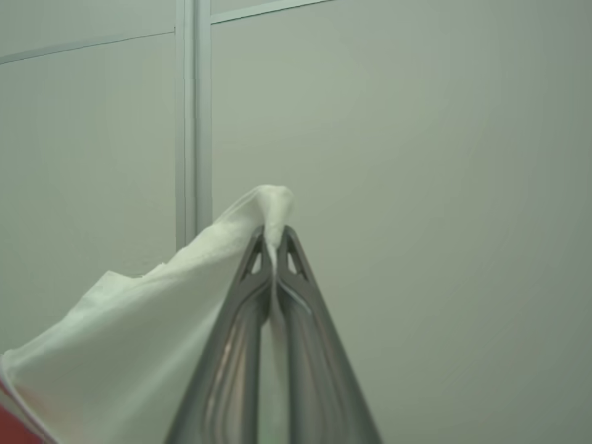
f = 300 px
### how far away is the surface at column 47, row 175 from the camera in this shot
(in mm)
572

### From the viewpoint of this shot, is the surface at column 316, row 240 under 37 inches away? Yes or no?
Yes

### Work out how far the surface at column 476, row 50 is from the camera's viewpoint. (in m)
0.520

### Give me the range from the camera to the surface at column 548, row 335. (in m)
0.472

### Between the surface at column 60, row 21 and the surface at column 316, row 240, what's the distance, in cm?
71.2

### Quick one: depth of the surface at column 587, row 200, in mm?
481

